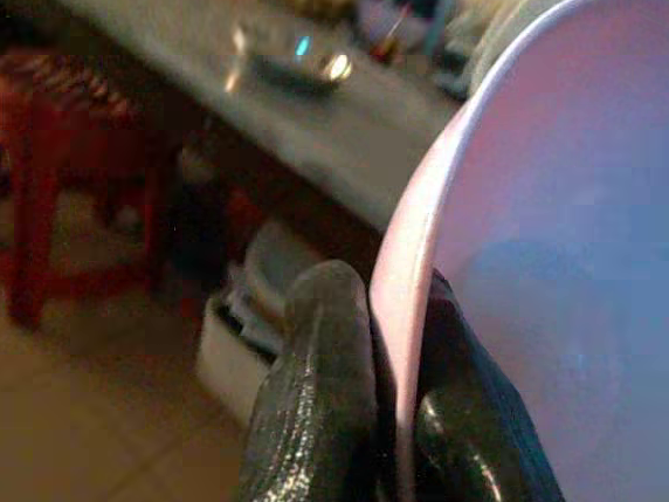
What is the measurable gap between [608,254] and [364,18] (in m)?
0.876

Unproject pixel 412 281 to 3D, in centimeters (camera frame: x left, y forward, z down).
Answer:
(-1.0, 6.4, 0.4)

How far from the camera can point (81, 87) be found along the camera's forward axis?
2.829 ft

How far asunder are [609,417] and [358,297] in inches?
4.46

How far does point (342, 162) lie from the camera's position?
415 mm

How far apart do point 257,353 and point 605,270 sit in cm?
76.0

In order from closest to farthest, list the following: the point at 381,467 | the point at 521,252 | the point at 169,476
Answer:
the point at 381,467 < the point at 521,252 < the point at 169,476

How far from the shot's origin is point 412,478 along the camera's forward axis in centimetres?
6.1

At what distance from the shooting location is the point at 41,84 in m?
0.829

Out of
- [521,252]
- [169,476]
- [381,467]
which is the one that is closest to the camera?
[381,467]

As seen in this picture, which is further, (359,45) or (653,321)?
(359,45)

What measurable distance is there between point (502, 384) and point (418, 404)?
12 mm

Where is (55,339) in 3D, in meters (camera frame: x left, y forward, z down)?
(0.548, 0.919, 0.175)

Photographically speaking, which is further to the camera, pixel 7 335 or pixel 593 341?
pixel 7 335

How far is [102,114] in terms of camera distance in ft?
2.728

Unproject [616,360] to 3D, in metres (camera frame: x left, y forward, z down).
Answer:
(-0.087, 0.144, 0.034)

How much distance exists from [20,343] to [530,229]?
1.014 meters

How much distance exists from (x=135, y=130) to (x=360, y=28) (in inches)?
18.27

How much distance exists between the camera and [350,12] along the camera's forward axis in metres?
0.889

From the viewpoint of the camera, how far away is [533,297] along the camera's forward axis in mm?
133

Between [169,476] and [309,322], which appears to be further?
[169,476]

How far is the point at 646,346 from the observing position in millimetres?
144

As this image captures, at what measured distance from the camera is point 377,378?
0.224ft
